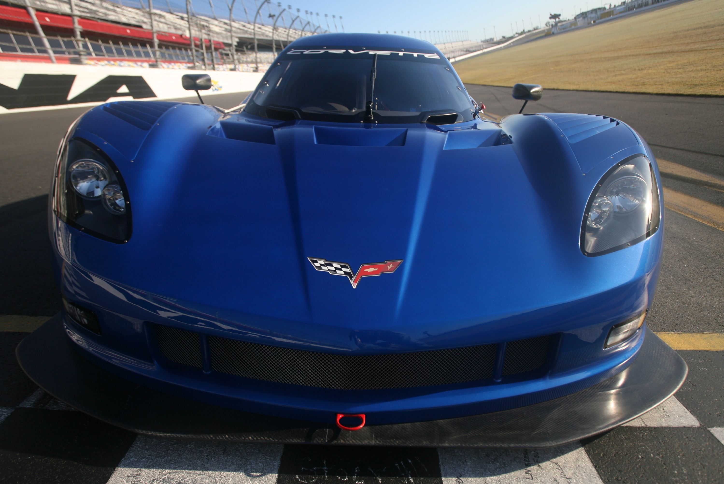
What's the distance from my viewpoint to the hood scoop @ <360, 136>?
about 2.41m
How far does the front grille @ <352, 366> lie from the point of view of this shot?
about 1.65m
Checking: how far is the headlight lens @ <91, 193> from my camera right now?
about 1.98m
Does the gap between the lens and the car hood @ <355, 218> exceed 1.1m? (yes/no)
yes
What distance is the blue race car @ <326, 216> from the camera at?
about 1.88m
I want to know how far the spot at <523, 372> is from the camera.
about 1.75m
